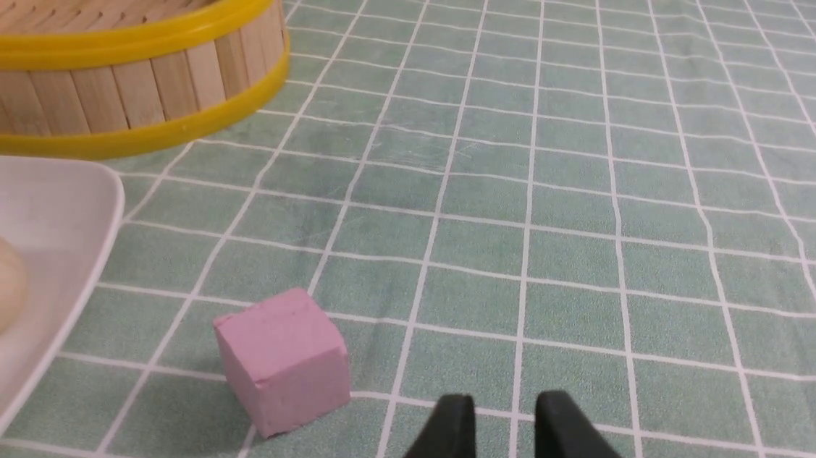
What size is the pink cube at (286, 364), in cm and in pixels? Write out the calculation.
Actual span ≈ 4.9 cm
Opposite edges: (261, 302), (311, 422)
Span in the image = √((311 - 261)² + (422 - 302)²) = 130 px
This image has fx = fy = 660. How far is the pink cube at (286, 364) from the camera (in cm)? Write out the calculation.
Depth = focal length × actual span / span in the image = 660 × 4.9 / 130 = 24.9 cm
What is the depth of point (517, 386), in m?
0.27
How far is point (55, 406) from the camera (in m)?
0.25
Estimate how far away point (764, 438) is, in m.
0.26
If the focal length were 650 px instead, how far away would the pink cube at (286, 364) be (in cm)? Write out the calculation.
Depth = focal length × actual span / span in the image = 650 × 4.9 / 130 = 24.5 cm
